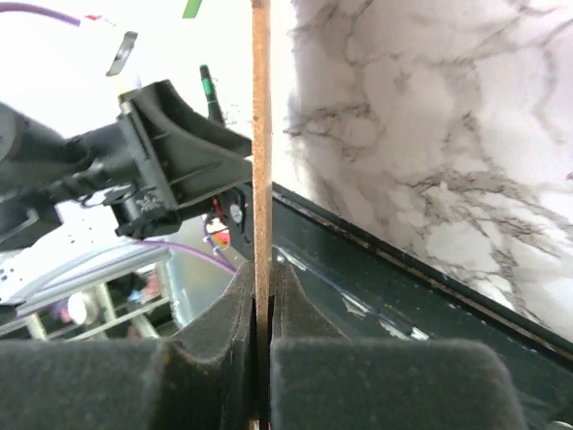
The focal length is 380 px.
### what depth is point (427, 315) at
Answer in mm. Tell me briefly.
Approximately 340 mm.

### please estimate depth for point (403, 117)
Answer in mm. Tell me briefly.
About 294 mm.

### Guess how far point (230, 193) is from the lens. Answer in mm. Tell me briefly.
Somewhere near 548 mm.

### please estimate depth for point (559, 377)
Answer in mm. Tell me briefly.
Close to 262 mm.

